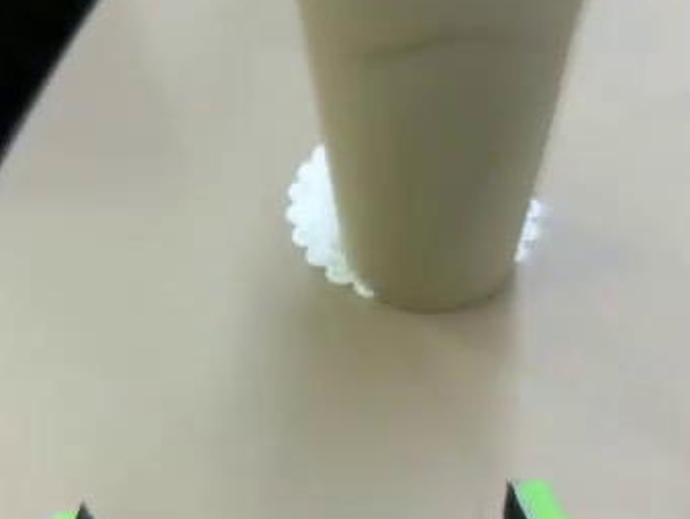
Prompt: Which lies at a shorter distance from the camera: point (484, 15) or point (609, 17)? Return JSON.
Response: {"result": "point (484, 15)"}

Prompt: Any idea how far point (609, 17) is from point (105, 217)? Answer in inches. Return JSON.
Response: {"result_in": 10.9}

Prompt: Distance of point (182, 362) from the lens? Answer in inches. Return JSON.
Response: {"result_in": 9.8}

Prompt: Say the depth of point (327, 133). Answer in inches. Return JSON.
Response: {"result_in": 8.5}

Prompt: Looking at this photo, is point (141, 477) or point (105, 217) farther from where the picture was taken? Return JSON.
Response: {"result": "point (105, 217)"}

